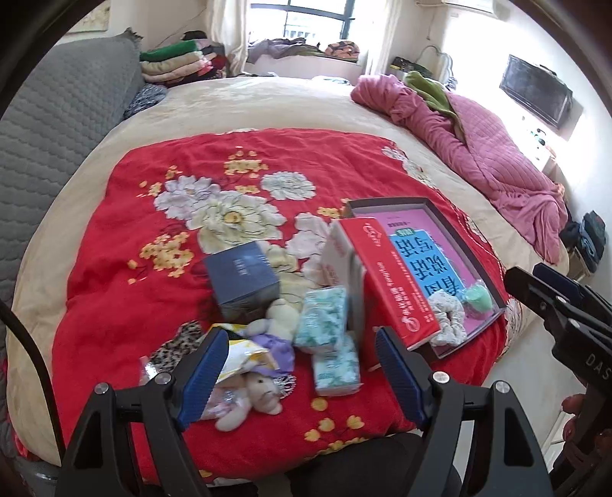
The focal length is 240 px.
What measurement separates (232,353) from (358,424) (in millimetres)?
167

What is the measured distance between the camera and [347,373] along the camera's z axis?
0.23 m

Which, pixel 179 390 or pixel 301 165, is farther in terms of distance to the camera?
pixel 301 165

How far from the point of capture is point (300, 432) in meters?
0.21

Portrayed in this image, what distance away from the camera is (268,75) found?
177.2 centimetres

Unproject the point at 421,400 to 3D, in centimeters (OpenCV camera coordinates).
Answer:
(4.0, 4.6, 6.4)

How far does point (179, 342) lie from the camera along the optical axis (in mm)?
242

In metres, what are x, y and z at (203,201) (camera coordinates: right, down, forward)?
(-0.194, -0.127, 0.411)

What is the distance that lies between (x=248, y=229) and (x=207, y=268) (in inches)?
5.19

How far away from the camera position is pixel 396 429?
9.51 inches

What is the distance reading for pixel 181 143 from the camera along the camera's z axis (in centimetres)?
50.3

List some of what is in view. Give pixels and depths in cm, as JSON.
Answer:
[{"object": "dark box", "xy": [243, 281], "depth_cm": 25.6}, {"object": "yellow pouch", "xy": [239, 358], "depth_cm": 18.5}, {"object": "red floral quilt", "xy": [161, 298], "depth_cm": 27.9}]

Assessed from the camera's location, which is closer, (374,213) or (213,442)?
(213,442)

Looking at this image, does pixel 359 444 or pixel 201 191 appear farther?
pixel 201 191

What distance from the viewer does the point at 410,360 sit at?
0.273 ft

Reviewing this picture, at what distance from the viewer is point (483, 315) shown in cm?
32.5

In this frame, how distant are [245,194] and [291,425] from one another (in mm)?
401

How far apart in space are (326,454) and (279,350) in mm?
149
